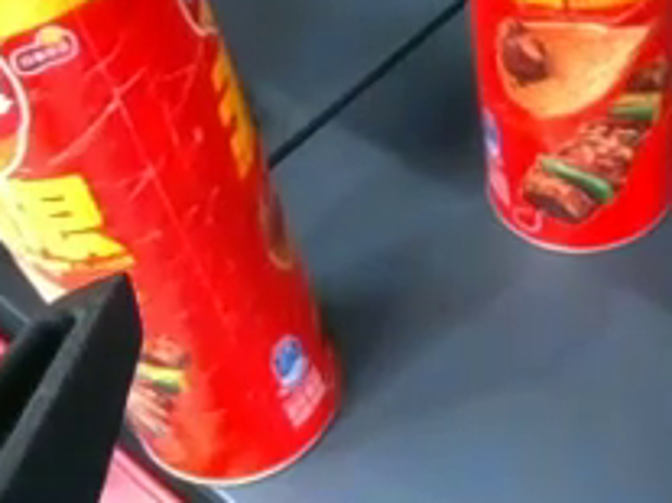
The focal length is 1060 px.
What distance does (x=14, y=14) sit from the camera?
7.19 inches

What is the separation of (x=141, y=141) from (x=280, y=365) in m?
0.10

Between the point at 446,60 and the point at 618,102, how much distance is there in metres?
0.13

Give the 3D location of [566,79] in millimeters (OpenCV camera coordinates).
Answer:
(64, -47, 296)

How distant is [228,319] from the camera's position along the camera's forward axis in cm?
26.3

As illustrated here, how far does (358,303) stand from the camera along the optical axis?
358mm

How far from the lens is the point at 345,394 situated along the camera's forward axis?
336mm

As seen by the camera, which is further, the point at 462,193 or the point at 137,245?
the point at 462,193

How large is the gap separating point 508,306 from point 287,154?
0.374ft

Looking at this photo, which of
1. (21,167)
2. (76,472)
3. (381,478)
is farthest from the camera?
(381,478)

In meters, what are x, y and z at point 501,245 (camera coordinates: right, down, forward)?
(0.057, -0.002, 0.361)

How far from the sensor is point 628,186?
33.2cm

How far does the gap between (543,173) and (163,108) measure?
15.2cm

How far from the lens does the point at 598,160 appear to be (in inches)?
12.63

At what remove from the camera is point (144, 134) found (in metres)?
0.21

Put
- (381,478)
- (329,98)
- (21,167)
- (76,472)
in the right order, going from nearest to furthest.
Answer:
1. (76,472)
2. (21,167)
3. (381,478)
4. (329,98)

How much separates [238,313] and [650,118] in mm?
137

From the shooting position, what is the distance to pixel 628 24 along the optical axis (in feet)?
0.92

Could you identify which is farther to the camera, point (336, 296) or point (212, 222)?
point (336, 296)

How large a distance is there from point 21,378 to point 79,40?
10.0cm

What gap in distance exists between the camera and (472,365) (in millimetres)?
333

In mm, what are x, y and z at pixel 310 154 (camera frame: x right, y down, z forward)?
(-8, -35, 407)

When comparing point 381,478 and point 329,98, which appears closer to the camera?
point 381,478
